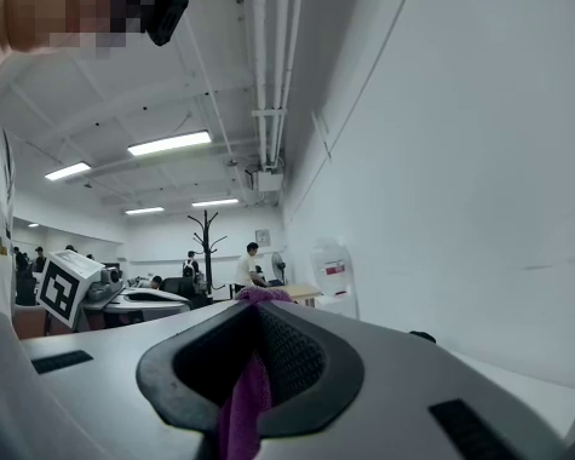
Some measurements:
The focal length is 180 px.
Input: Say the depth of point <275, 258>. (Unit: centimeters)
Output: The camera is 479.0 cm from point <275, 258>.
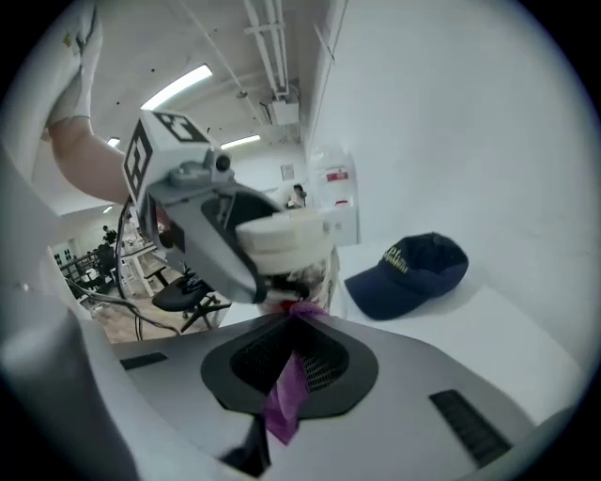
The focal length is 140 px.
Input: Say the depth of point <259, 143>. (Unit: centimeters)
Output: The camera is 412.1 cm from point <259, 143>.
